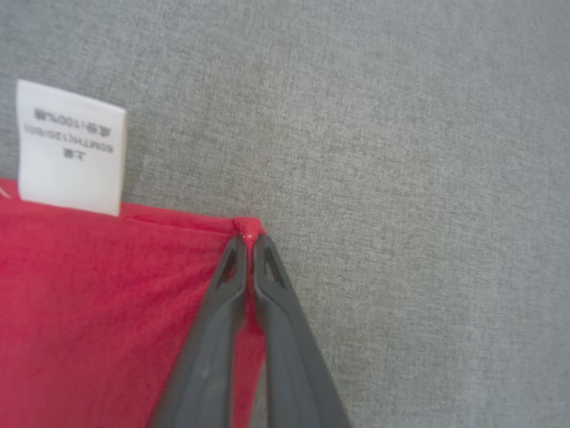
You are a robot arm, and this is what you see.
What distance separates the spot at (567,126) from the camera? Tell me briefly.

Estimated at 16.1 centimeters.

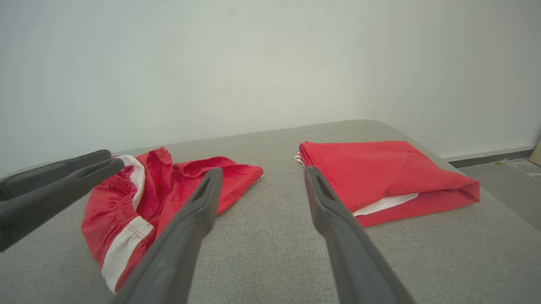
What distance separates the spot at (352,85) from the camera? Tell me briefly.

Estimated at 62.6 centimeters.

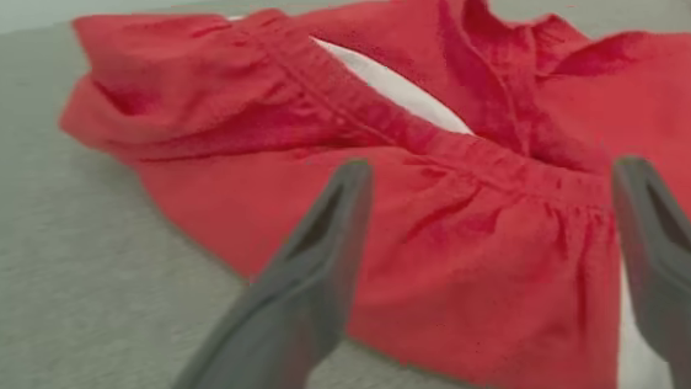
What distance separates the spot at (603,1) from the camera? Tell me briefly.

Estimated at 37.9 centimeters.

